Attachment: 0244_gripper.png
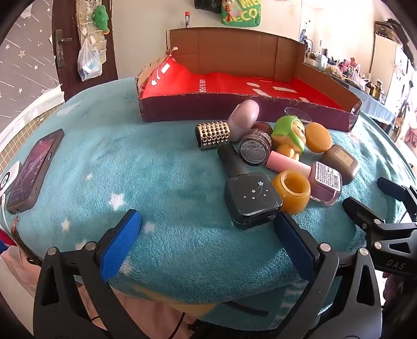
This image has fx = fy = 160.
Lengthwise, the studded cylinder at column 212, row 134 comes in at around 3.4 centimetres.
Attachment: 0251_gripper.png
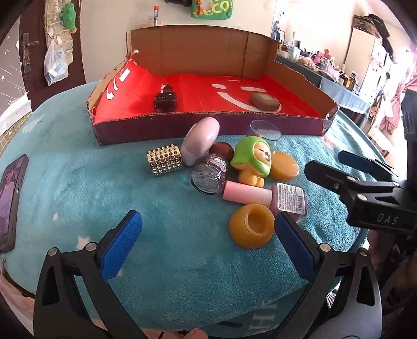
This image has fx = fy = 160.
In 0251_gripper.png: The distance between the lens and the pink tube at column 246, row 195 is 13.1 centimetres.
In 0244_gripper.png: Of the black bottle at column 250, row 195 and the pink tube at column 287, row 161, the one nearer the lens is the black bottle.
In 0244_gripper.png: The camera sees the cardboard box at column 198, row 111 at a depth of 19.1 centimetres.
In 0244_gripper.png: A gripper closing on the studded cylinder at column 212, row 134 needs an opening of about 2.4 centimetres.
